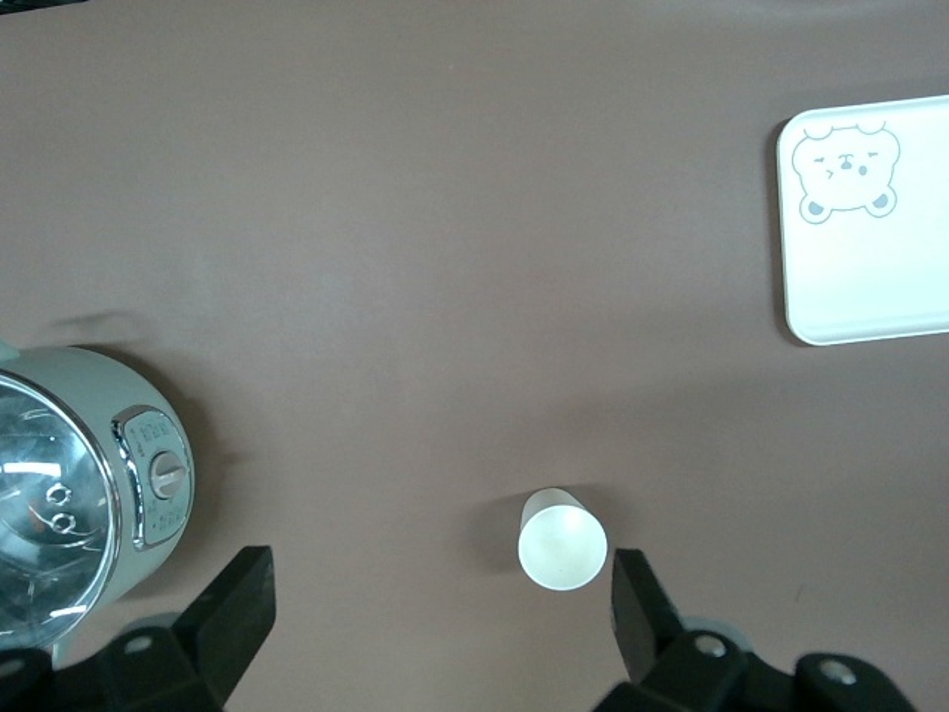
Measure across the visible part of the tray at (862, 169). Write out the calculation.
Physical span ≈ 22.1 cm
Opposite edges: (861, 105), (874, 338)
Span in pixels = √((874 - 861)² + (338 - 105)²) = 233 px
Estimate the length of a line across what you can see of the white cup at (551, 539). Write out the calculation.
Physical span ≈ 7.5 cm
Opposite edges: (519, 539), (605, 539)
Span in pixels = 605 - 519 = 86 px
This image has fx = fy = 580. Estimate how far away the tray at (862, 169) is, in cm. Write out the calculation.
Depth = focal length × physical span / span in pixels = 580 × 22.1 / 233 = 55.0 cm
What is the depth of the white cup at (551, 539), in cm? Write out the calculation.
Depth = focal length × physical span / span in pixels = 580 × 7.5 / 86 = 50.6 cm
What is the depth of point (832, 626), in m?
0.588
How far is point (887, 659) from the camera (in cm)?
59.1
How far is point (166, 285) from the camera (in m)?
0.561
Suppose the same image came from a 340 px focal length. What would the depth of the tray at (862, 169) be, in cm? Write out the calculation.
Depth = focal length × physical span / span in pixels = 340 × 22.1 / 233 = 32.2 cm
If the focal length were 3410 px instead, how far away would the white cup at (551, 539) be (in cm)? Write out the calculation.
Depth = focal length × physical span / span in pixels = 3410 × 7.5 / 86 = 297.4 cm
